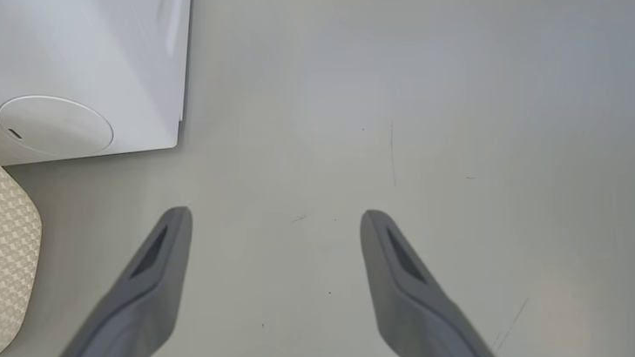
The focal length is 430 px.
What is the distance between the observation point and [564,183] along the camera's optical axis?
1.325 ft

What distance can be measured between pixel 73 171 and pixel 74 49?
0.190m

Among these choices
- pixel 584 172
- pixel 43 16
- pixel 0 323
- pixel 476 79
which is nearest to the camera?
pixel 43 16

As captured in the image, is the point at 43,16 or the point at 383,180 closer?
the point at 43,16

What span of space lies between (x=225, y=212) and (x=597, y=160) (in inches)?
13.49

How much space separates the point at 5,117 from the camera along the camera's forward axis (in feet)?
1.162

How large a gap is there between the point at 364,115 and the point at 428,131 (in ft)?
0.211

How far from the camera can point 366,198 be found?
0.407m

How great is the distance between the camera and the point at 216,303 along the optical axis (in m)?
0.370

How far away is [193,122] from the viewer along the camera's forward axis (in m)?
0.457

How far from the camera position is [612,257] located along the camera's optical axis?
373 millimetres

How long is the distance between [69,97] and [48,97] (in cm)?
1.8

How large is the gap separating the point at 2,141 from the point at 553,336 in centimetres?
51.4

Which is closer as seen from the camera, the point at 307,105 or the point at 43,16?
the point at 43,16

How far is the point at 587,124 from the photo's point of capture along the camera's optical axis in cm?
43.0

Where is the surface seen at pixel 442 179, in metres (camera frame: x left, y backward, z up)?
(-0.114, -0.411, 0.000)

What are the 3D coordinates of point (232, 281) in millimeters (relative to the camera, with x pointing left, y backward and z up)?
(75, -378, -91)

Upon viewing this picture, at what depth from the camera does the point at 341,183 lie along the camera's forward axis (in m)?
0.414

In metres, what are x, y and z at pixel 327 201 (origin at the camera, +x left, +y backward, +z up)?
(-0.010, -0.407, -0.021)

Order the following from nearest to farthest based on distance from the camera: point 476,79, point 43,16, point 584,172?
1. point 43,16
2. point 584,172
3. point 476,79

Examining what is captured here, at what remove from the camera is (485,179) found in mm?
409

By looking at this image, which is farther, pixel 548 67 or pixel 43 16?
pixel 548 67

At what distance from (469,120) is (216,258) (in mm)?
277
